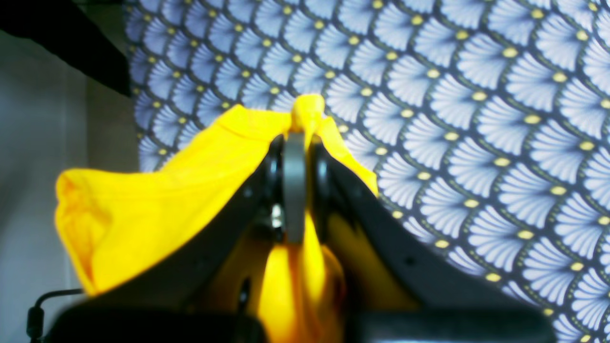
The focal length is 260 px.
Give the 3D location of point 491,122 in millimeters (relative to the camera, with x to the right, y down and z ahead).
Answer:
(102, -27, 143)

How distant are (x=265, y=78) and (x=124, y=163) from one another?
120.6cm

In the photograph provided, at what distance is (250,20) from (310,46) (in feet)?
0.175

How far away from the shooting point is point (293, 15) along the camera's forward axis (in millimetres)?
182

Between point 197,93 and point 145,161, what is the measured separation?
0.218 feet

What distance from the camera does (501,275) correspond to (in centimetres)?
13.5

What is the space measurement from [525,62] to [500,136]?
4.3 cm

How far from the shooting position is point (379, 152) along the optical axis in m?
0.158

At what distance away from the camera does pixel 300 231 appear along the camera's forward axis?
10.1cm

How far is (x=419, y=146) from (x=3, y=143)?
4.773 ft

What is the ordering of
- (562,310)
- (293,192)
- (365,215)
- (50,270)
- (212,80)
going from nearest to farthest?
(365,215), (293,192), (562,310), (212,80), (50,270)

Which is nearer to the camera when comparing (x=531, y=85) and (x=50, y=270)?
(x=531, y=85)

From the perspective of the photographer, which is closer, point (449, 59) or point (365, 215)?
point (365, 215)

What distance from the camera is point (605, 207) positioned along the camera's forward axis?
0.414ft

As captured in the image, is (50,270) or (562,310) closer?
(562,310)

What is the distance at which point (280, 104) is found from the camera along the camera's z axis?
7.02 inches

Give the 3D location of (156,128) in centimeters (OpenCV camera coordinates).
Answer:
(-11.6, -3.4, 20.2)

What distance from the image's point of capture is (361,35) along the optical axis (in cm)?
16.8

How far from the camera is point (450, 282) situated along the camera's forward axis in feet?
0.175

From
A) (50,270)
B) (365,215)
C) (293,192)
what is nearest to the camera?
(365,215)

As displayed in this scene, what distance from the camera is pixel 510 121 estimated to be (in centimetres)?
14.1

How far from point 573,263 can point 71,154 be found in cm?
154.2

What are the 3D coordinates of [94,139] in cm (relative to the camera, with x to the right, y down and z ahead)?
(-95.7, -14.6, 117.4)
